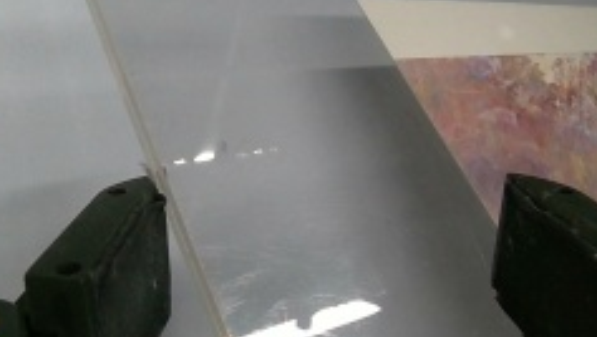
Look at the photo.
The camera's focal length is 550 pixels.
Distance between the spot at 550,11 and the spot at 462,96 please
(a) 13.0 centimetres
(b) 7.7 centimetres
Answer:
b
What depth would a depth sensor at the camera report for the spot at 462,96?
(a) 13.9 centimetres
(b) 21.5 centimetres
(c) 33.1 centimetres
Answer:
a
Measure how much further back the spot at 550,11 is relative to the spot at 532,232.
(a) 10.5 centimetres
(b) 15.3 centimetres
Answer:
a
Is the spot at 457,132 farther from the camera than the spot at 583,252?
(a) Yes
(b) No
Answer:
a
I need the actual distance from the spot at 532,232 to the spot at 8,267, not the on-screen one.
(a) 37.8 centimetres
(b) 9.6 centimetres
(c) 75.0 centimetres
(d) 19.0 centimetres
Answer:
b
